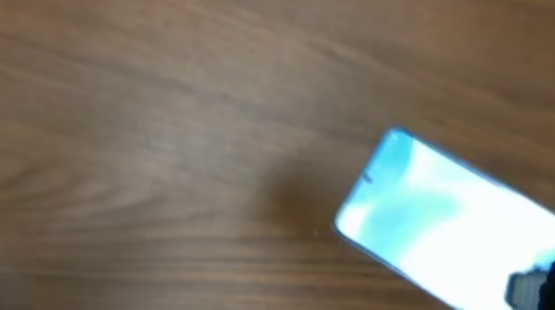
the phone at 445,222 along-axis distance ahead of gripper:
18cm
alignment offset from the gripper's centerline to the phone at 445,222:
Right 11cm; down 13cm
